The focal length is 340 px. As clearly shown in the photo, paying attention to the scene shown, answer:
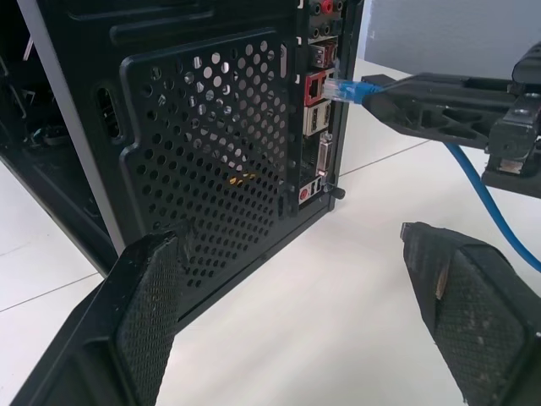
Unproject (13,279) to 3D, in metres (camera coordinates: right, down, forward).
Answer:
(-0.203, 0.059, 0.259)

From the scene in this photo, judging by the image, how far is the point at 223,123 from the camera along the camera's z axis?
0.173 meters

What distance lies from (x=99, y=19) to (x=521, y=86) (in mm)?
165

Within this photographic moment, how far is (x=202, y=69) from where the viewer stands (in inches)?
5.91

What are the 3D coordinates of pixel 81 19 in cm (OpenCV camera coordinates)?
(-6.4, -6.2, 11.0)

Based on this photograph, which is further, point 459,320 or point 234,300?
point 234,300

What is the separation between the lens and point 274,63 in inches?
7.16

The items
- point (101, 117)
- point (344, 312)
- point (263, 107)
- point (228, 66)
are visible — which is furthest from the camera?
point (344, 312)

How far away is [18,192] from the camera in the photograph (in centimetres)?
35.3

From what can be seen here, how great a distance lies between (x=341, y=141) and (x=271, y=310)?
0.149 metres

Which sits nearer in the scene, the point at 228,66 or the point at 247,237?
the point at 228,66

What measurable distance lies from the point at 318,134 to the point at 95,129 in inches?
6.39

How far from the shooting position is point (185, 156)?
164mm

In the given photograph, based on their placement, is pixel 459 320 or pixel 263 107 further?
pixel 263 107

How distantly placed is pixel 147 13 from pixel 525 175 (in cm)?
17.1

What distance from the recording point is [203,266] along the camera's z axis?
211 mm

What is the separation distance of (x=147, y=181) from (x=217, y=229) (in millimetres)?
64

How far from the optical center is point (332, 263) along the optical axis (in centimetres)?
26.9

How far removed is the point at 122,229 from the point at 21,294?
159mm

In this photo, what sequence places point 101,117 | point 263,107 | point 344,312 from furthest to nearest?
point 344,312 → point 263,107 → point 101,117

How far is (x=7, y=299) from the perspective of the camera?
0.243 metres

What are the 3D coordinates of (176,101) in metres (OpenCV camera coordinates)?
(-0.042, -0.046, 0.147)

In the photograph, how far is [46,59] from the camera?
4.44 inches
